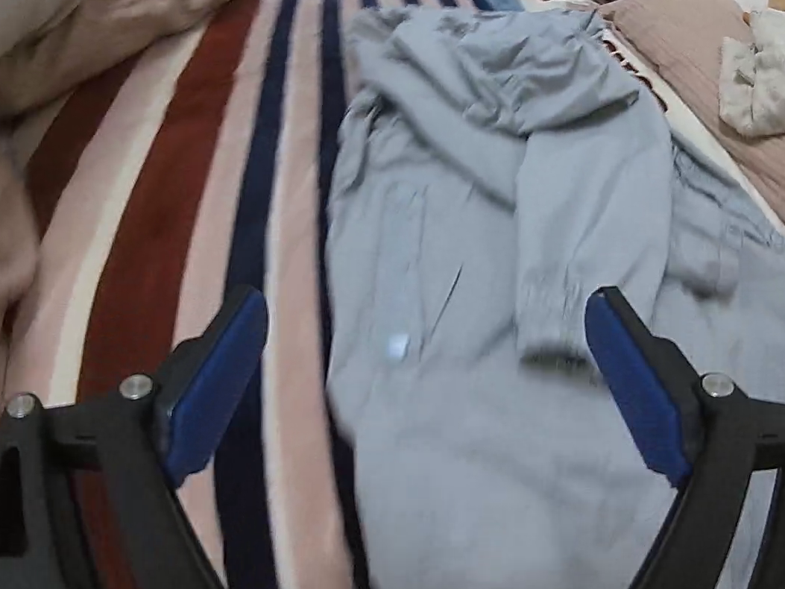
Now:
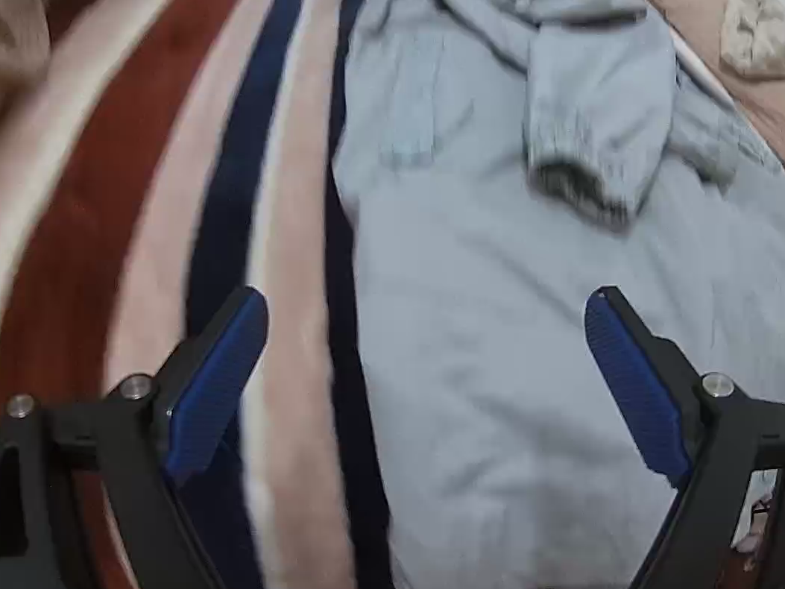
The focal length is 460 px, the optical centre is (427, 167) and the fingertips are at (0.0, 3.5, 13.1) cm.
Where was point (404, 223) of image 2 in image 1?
[399, 442]
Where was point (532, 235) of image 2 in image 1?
[527, 426]
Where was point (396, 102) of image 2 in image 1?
[382, 288]
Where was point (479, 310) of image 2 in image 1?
[475, 512]
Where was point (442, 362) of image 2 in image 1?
[450, 542]
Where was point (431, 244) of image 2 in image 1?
[426, 459]
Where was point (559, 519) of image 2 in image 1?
out of view
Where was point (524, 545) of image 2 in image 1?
out of view
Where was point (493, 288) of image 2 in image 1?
[487, 489]
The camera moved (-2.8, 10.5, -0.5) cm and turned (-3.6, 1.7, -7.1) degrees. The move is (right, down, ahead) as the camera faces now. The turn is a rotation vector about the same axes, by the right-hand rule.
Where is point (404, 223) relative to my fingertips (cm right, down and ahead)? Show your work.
In image 1: (399, 442)
Lens distortion: too large to triangulate
Depth by eye ≈ 23.3 cm
Right of the camera = (x − centre x) × depth / focal length = (404 − 427) × 23.3 / 460 = -1.2 cm
Down from the camera = (y − centre y) × depth / focal length = (223 − 167) × 23.3 / 460 = 2.8 cm
Offset = (right, down, depth) − fingertips = (-1.2, 2.8, 23.3) − (0.0, 3.5, 13.1) = (-1.2, -0.7, 10.2) cm
Between the fingers? no
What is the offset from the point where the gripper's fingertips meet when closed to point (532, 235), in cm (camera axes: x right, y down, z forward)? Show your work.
In image 1: (527, 426)
Lens distortion: too large to triangulate
Depth by eye ≈ 26.3 cm
Right of the camera ≈ 6.2 cm
Down from the camera ≈ 4.0 cm
Offset = (right, down, depth) − fingertips = (6.2, 4.0, 26.3) − (0.0, 3.5, 13.1) = (6.2, 0.5, 13.2) cm
Between the fingers? no
